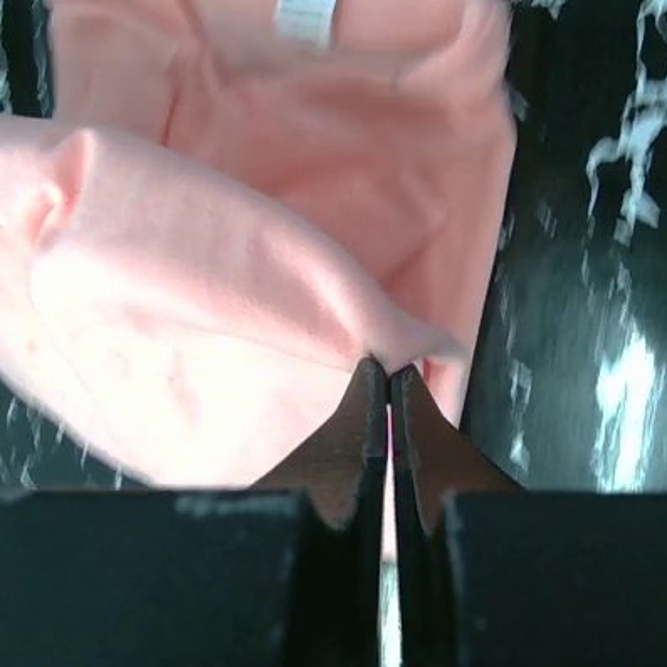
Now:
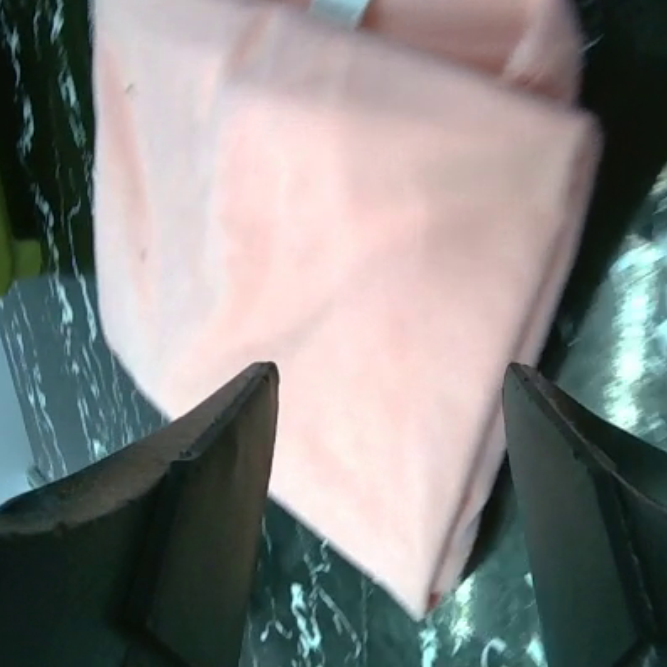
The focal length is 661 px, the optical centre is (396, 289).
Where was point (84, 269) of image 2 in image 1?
out of view
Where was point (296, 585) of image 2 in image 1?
hidden
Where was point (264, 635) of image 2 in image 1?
hidden
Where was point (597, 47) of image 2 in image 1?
out of view
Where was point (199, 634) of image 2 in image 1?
on the gripper
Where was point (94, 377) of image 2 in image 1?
out of view
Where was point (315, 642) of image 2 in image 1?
hidden
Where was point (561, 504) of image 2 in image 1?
on the gripper
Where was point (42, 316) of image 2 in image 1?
out of view
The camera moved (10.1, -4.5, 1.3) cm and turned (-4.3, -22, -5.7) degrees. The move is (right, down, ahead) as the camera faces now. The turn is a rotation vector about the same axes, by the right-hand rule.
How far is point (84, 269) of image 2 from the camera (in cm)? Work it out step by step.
In image 1: out of view, so can't triangulate
Depth: about 47.5 cm
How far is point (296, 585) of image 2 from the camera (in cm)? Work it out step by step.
In image 1: hidden, so can't triangulate
Depth: about 37.9 cm
